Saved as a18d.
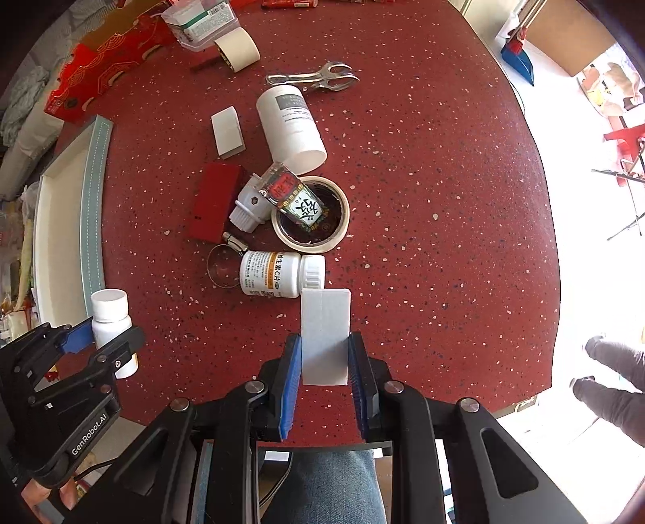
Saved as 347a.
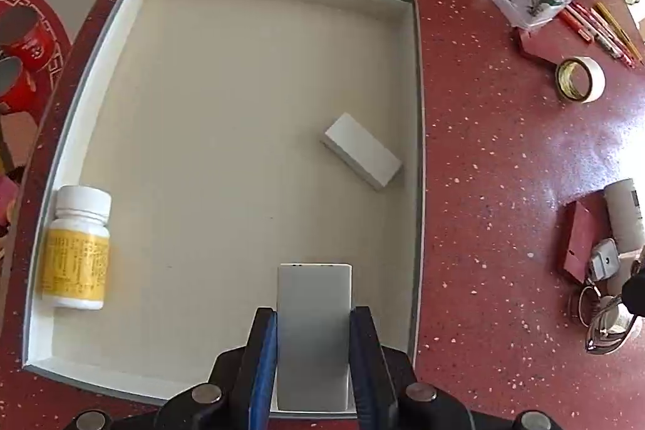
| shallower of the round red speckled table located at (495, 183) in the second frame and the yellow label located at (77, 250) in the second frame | yellow label |
